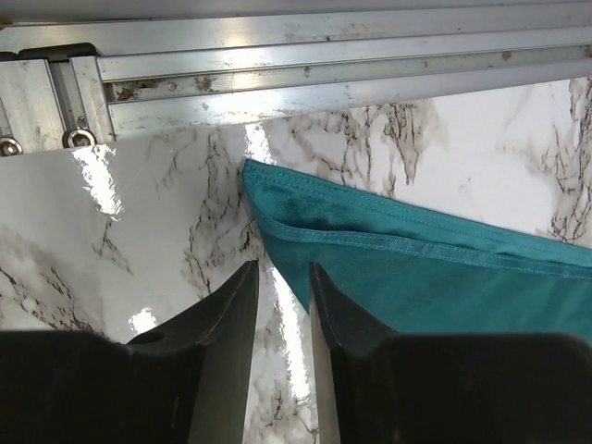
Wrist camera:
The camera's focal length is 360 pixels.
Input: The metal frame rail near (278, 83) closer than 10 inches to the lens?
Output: yes
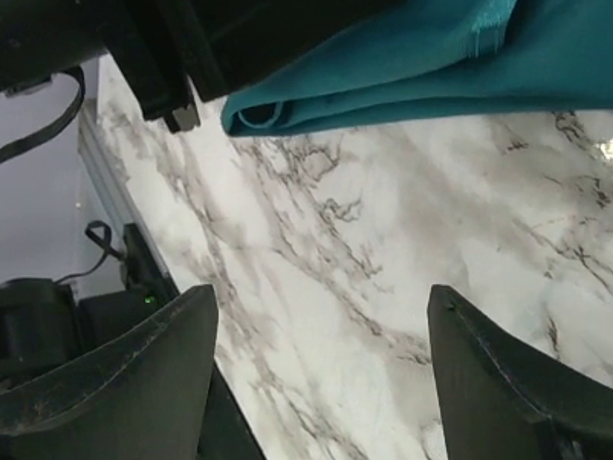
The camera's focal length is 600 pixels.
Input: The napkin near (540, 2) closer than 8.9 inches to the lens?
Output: yes
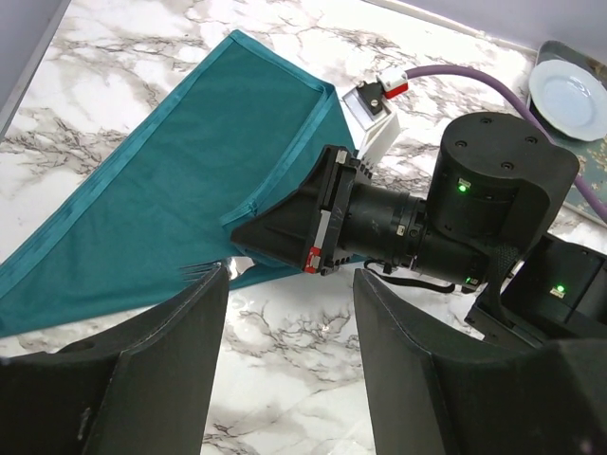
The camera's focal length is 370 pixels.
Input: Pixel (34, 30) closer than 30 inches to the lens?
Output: yes
